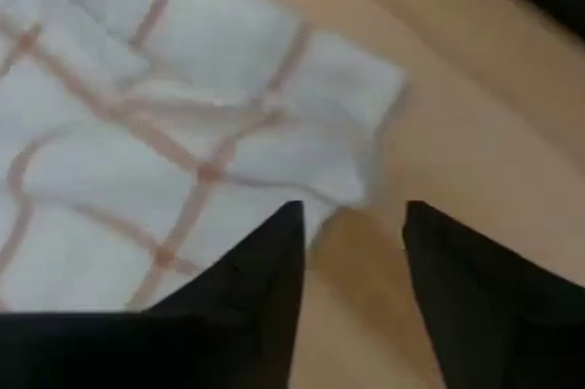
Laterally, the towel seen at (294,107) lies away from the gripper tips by 2 centimetres to the left.
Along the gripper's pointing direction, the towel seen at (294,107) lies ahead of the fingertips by 8 centimetres.
